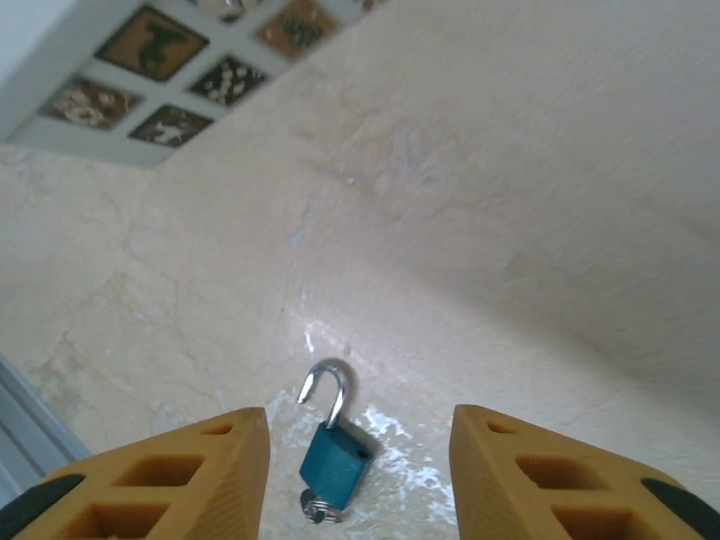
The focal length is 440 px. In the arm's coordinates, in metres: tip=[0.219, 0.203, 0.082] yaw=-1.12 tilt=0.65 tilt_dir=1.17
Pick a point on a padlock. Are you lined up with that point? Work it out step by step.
Padlock: at (335, 461)
Where the gripper would land if lowered straight down: (451, 363)
Offset right in the image ≈ -0.043 m
Offset up in the image ≈ -0.040 m
Image right, in the arm's axes = (cos(yaw), sin(yaw)) = (cos(-1.12), sin(-1.12)) = (0.436, -0.900)
Image up, in the arm's axes = (-sin(yaw), cos(yaw)) = (0.900, 0.436)
Move = offset right × image right + offset up × image up = -0.043 × (0.436, -0.900) + (-0.040) × (0.900, 0.436) = (-0.055, 0.021) m
Goal = tip + move = (0.219, 0.203) + (-0.055, 0.021) = (0.164, 0.224) m
Distance to move = √((-0.055)² + 0.021²) = 0.059 m
Lined up (within 0.02 m)? 0.059 ≥ 0.02, so no
